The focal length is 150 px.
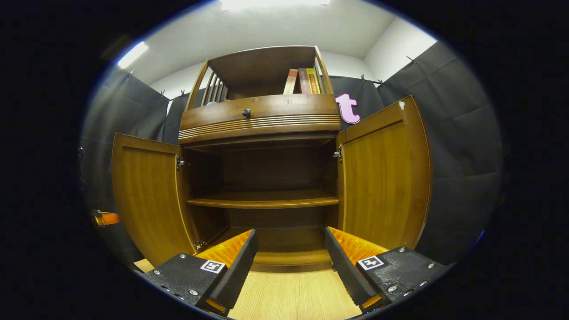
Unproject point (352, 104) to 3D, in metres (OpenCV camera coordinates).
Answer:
(0.562, -0.521, 1.003)

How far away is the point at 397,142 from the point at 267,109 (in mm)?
378

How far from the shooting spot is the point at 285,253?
1.744 ft

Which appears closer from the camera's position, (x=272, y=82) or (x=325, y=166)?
(x=325, y=166)

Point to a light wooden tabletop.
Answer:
(293,294)

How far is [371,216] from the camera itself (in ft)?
0.850

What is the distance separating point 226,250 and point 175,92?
1.852 m

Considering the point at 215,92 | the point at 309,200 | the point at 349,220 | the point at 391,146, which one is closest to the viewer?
the point at 391,146

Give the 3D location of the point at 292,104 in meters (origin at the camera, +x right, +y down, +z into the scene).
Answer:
(0.026, -0.207, 0.436)

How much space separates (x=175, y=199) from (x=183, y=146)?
0.727 ft

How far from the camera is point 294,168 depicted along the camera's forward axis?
32.74 inches

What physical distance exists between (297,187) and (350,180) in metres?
0.469

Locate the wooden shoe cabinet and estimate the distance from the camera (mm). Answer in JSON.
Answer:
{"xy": [259, 117], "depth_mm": 428}

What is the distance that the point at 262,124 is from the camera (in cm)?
42.6

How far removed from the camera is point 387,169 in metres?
0.217

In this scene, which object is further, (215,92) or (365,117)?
(365,117)

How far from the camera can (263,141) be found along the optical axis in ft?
1.480

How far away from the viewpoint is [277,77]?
2.734 feet

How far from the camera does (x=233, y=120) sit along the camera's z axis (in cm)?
42.3
